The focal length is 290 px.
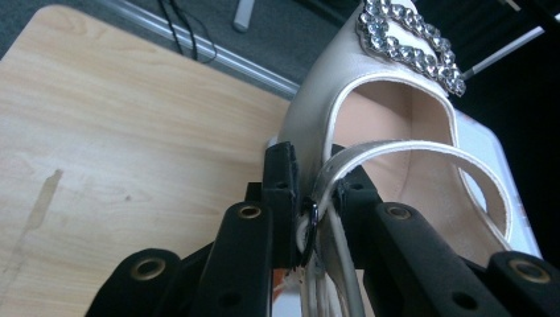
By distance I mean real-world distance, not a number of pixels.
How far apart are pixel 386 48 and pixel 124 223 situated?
0.264 m

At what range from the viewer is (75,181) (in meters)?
0.264

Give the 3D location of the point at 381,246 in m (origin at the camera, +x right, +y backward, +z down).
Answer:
(0.023, -0.066, 0.020)

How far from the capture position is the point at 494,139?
35.1 cm

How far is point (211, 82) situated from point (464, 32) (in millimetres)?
1506

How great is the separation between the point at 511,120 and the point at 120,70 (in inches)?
52.60

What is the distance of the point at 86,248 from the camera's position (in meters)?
0.248

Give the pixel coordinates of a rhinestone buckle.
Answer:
(406, 41)

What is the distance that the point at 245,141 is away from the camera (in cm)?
37.4

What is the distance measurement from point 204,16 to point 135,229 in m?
1.219

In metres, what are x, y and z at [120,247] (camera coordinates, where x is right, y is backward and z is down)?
(-0.146, -0.261, 0.081)

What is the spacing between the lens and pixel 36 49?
0.956ft

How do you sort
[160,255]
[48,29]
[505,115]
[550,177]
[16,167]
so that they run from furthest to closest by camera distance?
[505,115], [550,177], [48,29], [16,167], [160,255]

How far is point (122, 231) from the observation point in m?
0.266

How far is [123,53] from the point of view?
338mm

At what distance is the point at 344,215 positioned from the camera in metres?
0.080

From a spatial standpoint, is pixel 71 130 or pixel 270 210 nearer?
pixel 270 210

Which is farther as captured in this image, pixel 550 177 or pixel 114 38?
pixel 550 177
